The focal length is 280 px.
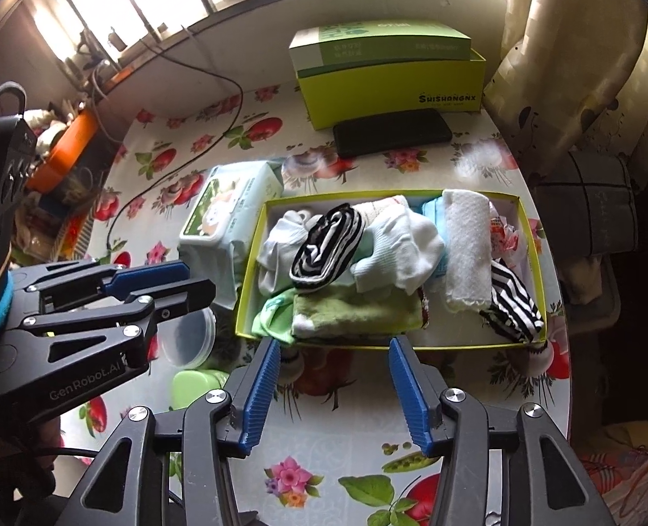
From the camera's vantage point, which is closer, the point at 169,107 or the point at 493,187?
the point at 493,187

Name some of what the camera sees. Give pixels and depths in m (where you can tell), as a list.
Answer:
- folded white towel [465, 250]: 0.201 m
- shallow yellow-green box [530, 236]: 0.211 m
- black phone [391, 132]: 0.342 m
- clear round lid [188, 334]
- green cloth [356, 312]: 0.207 m
- rolled black-and-white striped sock [327, 248]: 0.212 m

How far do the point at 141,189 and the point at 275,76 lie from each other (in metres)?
0.36

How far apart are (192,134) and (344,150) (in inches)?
14.86

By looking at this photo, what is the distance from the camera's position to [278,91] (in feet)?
1.59

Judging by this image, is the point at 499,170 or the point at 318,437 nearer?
the point at 318,437

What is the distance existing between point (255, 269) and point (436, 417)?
237 millimetres

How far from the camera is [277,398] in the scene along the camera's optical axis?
241 millimetres

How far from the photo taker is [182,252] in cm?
27.5

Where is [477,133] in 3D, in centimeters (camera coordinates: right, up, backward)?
(22.1, 19.2, -32.2)

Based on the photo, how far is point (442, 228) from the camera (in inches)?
8.66

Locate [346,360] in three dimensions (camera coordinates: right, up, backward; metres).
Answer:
(0.020, -0.090, -0.241)

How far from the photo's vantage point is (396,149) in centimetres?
33.7

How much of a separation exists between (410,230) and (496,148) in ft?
0.77

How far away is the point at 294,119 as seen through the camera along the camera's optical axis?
42.5cm

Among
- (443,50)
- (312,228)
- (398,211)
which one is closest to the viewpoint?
(398,211)

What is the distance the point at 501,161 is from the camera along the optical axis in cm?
29.0

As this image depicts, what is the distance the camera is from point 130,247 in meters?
0.40
